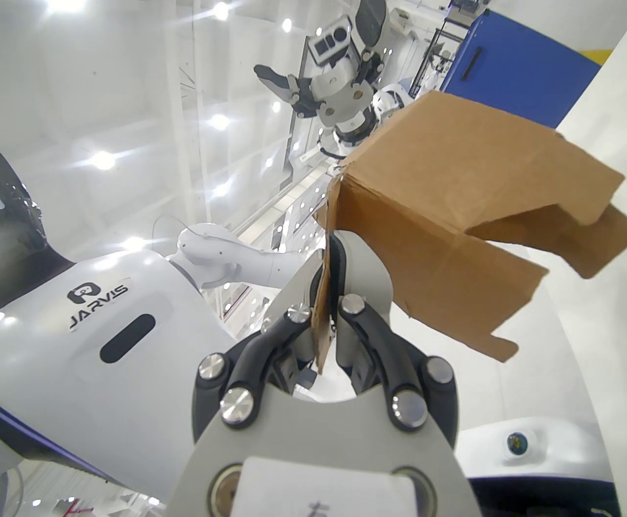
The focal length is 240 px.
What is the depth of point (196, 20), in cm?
316.1
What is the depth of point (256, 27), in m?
3.875
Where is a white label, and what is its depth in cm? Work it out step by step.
Position in the image: (277, 489)
Opposite edges: (237, 486), (413, 486)
Apparent size = 413 - 237 = 176 px
Physical size ≈ 3.6 cm
Distance from the camera = focal length · physical size / apparent size = 240 · 3.6 / 176 = 4.9 cm
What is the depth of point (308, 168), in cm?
676.7
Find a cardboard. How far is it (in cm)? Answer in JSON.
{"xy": [414, 198], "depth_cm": 11.3}
